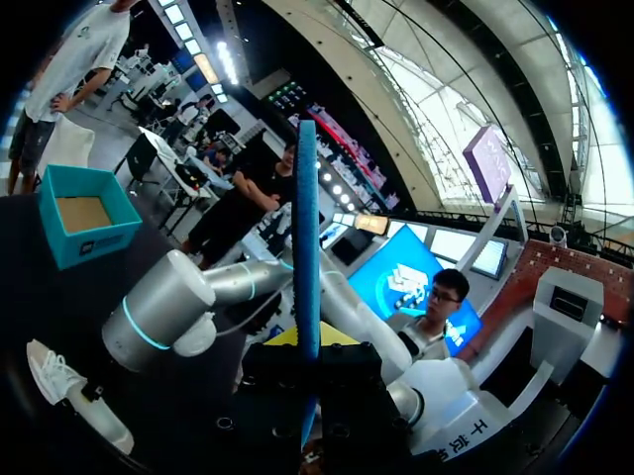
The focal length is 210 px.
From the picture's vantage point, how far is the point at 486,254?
2.254 meters

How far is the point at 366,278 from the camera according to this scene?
1.303m

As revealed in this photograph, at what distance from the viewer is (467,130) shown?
3.222m

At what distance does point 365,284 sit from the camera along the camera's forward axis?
1.300 meters

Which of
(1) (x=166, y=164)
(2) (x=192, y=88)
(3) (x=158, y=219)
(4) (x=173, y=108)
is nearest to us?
(1) (x=166, y=164)

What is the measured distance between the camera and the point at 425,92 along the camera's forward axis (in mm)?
3550

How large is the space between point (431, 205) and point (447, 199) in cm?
60.1

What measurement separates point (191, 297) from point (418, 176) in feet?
20.507

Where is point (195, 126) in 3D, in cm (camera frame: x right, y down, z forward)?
(-361.0, -350.5, 486.4)

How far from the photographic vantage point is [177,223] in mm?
2096

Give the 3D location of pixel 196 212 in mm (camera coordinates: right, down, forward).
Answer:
(-1407, -355, 2190)

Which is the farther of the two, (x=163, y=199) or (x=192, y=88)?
(x=192, y=88)

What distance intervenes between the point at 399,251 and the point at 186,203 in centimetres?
229.2

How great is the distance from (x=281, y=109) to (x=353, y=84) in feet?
7.553

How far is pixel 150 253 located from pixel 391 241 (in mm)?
1353

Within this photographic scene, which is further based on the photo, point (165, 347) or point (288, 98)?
point (288, 98)

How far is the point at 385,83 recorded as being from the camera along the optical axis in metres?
4.266

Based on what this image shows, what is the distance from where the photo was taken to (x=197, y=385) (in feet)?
1.485

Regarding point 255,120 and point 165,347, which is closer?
point 165,347

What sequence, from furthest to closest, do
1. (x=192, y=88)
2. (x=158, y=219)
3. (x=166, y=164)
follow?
(x=192, y=88), (x=158, y=219), (x=166, y=164)

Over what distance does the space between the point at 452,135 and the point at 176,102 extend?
668.6 centimetres

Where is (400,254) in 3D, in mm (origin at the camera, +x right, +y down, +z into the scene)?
(559, 83, 1295)

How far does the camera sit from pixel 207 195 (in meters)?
2.083
